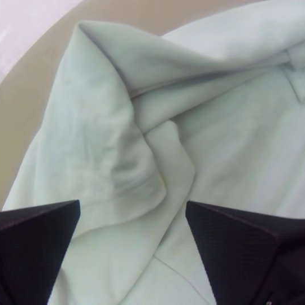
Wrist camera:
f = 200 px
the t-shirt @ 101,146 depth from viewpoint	13 centimeters.
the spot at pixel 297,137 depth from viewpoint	16 centimeters.
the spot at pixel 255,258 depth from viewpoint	5 centimeters.
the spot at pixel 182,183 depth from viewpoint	17 centimeters.
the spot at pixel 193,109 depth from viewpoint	18 centimeters.
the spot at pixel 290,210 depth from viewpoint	15 centimeters.
